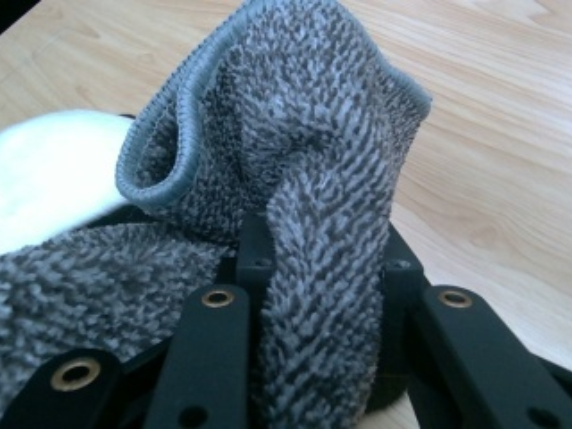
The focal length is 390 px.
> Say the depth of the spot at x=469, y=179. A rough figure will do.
~0.23 m.
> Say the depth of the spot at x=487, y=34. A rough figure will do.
~0.27 m.
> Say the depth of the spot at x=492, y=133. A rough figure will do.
~0.24 m.
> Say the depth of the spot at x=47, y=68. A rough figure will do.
~0.37 m.
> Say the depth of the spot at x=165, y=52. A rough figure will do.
~0.34 m.
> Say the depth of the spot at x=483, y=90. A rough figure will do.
~0.25 m.
